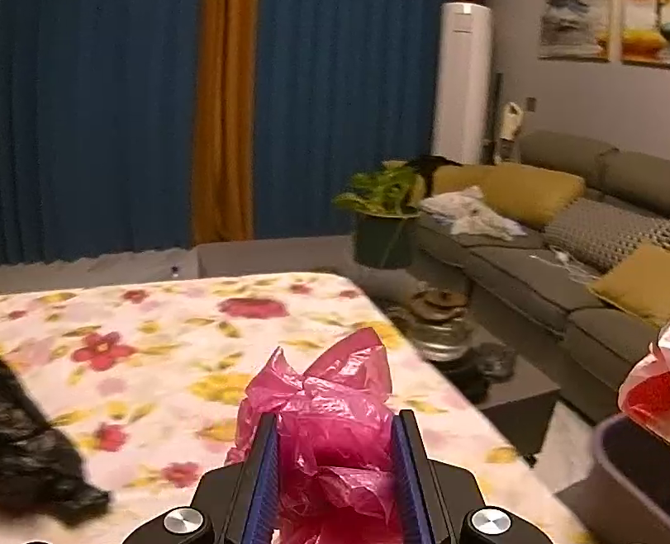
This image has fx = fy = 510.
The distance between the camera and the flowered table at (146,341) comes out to 0.5 m.
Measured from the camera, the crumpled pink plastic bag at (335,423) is 0.1 m away.
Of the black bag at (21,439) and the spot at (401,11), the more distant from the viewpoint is the spot at (401,11).
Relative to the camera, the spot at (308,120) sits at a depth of 3.1 m.
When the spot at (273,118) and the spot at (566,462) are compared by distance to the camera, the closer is the spot at (566,462).
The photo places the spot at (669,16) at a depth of 1.9 m.
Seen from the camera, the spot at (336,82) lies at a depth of 3.1 m.
